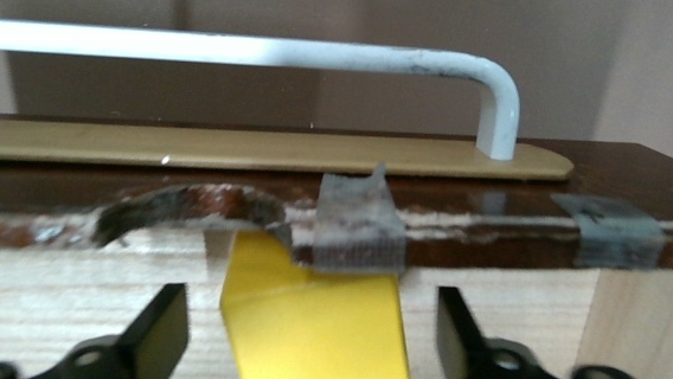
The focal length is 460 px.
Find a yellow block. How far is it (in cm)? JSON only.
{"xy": [315, 339], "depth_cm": 14.0}
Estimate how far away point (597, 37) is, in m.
0.28
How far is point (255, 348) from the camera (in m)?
0.14
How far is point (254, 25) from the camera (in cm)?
26.0
